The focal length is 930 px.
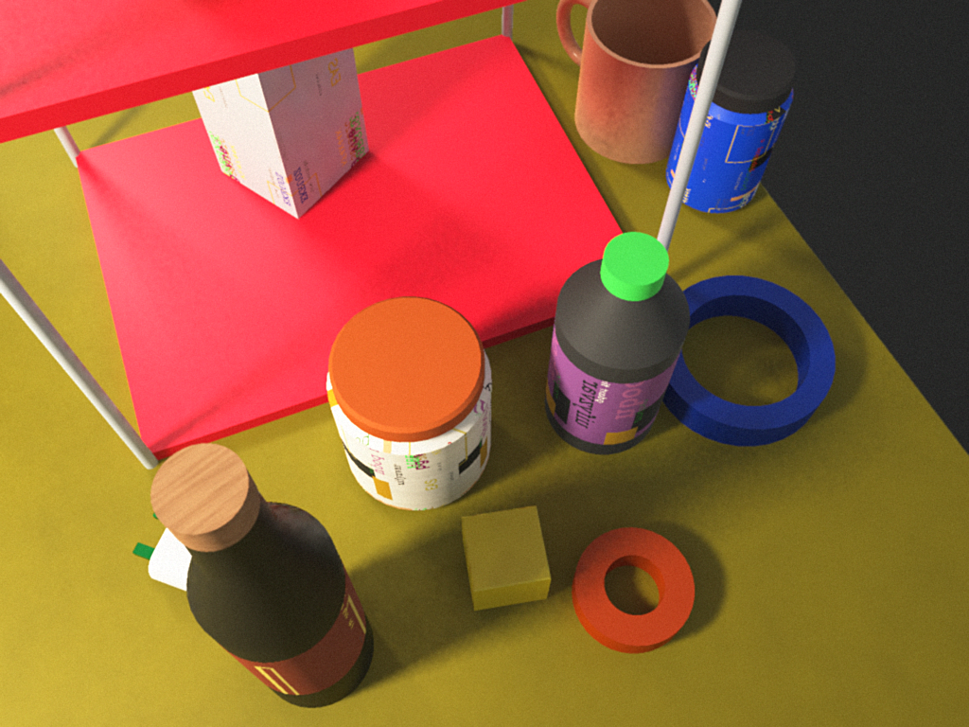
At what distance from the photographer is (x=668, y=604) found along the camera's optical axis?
0.482 meters

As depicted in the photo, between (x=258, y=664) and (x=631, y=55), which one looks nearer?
(x=258, y=664)

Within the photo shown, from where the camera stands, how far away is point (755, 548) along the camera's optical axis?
1.692ft

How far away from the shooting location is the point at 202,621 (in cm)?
35.4

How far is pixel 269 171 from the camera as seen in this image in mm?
585

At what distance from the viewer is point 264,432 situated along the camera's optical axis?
21.64 inches

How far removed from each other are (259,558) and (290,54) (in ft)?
0.587

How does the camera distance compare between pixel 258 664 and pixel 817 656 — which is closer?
pixel 258 664

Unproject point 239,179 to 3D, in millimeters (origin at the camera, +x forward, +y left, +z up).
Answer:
(623, 164, 124)

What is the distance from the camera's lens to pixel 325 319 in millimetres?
575

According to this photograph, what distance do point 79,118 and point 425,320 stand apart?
191 millimetres

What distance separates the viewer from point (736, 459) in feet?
1.776

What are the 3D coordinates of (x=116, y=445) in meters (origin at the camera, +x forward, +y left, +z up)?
(0.545, 0.216, -0.048)

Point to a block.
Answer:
(505, 558)

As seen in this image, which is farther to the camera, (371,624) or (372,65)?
(372,65)

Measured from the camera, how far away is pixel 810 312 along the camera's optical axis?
0.562 m

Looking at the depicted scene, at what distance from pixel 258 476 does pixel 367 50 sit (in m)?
0.348

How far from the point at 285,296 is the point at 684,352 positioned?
9.93 inches
